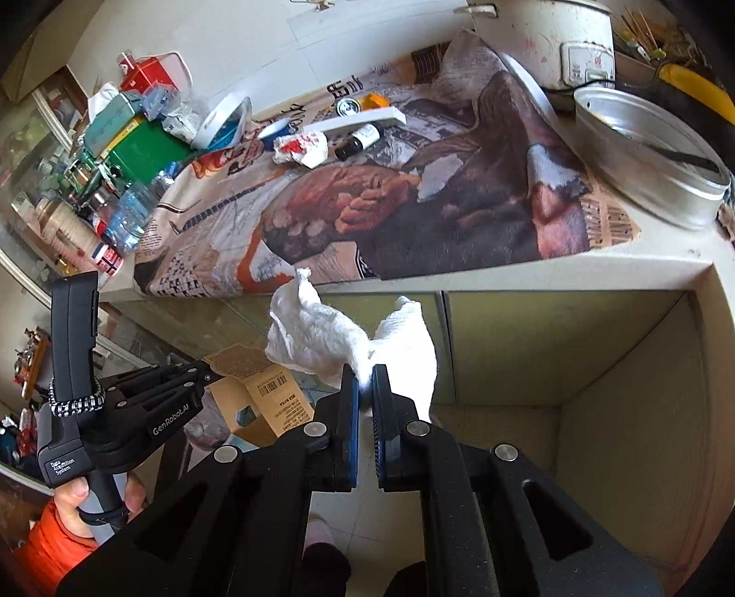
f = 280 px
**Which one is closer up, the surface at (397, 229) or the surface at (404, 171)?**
surface at (397, 229)

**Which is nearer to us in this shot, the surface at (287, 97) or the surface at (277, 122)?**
surface at (277, 122)

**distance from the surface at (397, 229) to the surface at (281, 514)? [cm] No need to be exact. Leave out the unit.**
23

